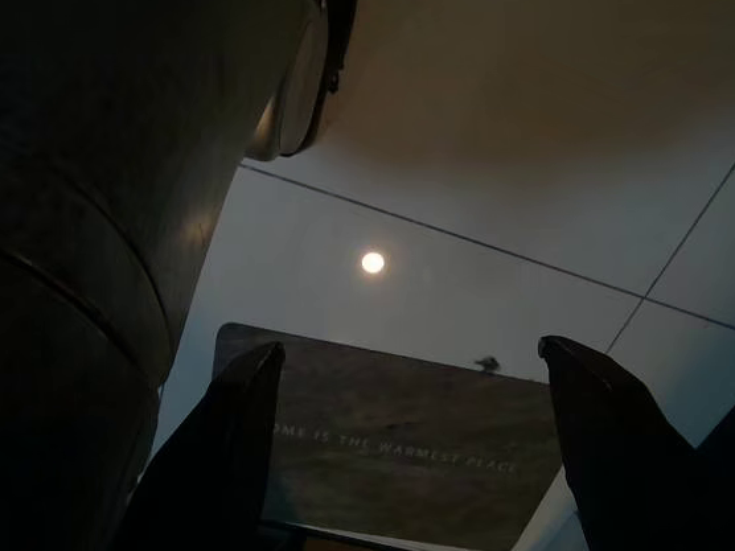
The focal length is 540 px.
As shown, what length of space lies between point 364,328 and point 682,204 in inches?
15.88

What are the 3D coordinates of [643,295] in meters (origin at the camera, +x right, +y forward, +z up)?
(0.345, 0.667, -0.024)

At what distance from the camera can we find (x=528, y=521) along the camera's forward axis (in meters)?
0.87

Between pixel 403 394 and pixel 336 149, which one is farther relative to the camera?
pixel 403 394

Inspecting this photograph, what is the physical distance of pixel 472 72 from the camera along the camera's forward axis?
538 millimetres

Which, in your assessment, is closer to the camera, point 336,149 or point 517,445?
point 336,149

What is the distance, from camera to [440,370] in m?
0.73

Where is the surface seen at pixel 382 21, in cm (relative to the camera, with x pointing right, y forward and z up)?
(1.4, 51.3, 24.4)

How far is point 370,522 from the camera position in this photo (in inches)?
34.45

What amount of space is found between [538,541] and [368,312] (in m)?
0.54

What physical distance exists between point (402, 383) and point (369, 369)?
5.2cm

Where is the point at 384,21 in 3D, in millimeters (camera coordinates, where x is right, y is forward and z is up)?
(16, 513, 244)

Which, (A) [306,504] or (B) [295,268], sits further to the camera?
(A) [306,504]

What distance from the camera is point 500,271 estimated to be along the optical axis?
25.71 inches

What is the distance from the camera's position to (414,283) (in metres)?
0.66

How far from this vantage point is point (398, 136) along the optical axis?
57.1 centimetres

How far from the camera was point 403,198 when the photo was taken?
605mm

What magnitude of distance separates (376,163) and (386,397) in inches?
13.21

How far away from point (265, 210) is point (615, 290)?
440mm

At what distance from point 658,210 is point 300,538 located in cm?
73.5

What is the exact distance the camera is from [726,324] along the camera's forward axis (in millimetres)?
689
